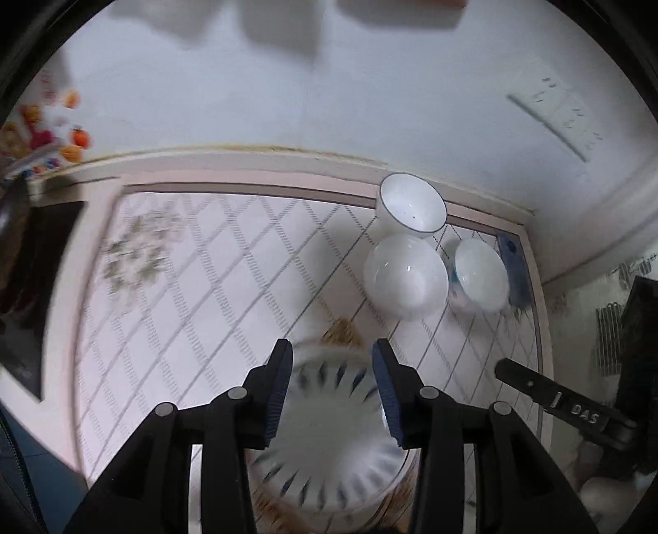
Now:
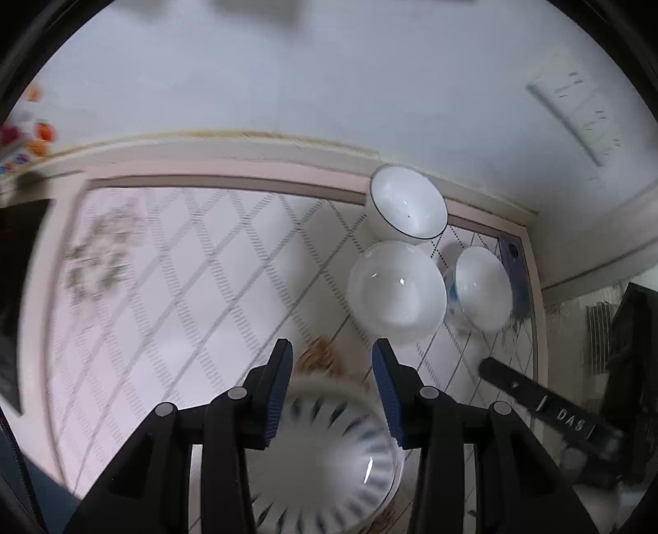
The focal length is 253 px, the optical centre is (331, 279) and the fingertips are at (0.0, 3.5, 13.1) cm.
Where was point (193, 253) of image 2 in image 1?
[229, 248]
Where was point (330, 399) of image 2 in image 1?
[352, 365]
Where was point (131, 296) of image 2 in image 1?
[170, 284]
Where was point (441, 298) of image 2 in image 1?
[444, 282]
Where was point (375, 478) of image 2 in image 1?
[393, 445]
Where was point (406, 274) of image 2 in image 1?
[413, 262]
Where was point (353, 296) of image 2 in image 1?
[368, 282]
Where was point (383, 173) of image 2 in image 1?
[390, 180]
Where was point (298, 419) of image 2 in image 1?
[323, 385]
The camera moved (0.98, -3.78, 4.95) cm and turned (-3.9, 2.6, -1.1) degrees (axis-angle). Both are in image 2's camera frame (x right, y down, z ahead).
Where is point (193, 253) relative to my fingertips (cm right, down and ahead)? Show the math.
Same point in image 1: (229, 248)
Lens distortion: noticeable, but triangulation still works here
Without the rotation = (229, 248) rotated by (3.9, -2.6, 1.1) degrees = (215, 227)
Parallax in y = 227 − 253 = -26 px
Pixels from centre = 227 − 279 = -52 px
Depth = (focal length × move down − pixels from centre × move ahead) / parallax = (253 × (-3.78) − (-52) × 4.95) / (-26) = (-956.34 − (-257.4)) / (-26) = -698.94 / (-26) = 26.9 cm
Right of the camera ≈ -16.5 cm
Down from the camera ≈ -3.1 cm
Offset = (right, down, depth) − fingertips = (-16.5, -3.1, 26.9) − (0.0, 3.5, 13.1) = (-16.5, -6.6, 13.8) cm
If I closed now, would that point be between the fingertips? no
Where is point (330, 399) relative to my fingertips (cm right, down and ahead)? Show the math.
Same point in image 1: (352, 365)
Lens distortion: too large to triangulate
Depth ≈ 22.6 cm
Right of the camera ≈ -0.1 cm
Down from the camera ≈ 11.7 cm
Offset = (right, down, depth) − fingertips = (-0.1, 11.7, 22.6) − (0.0, 3.5, 13.1) = (-0.1, 8.2, 9.5) cm
If I closed now, would that point be between the fingertips? no
